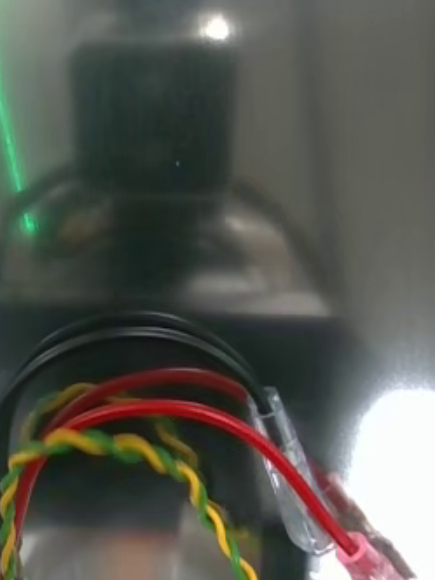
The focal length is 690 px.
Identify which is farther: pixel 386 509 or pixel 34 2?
pixel 386 509

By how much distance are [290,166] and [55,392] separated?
0.046 meters

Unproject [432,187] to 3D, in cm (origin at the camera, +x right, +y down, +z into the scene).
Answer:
(2.8, -1.3, 9.4)

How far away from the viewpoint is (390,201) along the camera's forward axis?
0.095m

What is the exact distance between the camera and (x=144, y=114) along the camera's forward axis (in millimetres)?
89

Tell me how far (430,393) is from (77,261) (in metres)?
0.054

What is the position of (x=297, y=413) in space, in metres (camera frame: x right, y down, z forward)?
(0.012, 0.018, 0.103)

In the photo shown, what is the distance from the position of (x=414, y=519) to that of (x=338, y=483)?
1.4cm

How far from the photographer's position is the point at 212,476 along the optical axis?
106mm

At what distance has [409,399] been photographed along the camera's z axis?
10.3 cm

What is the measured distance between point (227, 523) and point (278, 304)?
0.037m

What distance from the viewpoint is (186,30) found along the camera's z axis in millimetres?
86

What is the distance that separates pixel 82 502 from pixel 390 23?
0.262 ft

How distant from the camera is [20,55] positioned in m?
0.085

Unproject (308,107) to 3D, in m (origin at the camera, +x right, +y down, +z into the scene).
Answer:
(0.011, -0.023, 0.090)

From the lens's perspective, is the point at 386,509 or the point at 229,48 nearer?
the point at 229,48

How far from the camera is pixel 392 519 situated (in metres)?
0.109

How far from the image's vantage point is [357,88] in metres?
0.090

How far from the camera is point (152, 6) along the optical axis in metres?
0.085

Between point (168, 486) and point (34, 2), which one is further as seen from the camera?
point (168, 486)
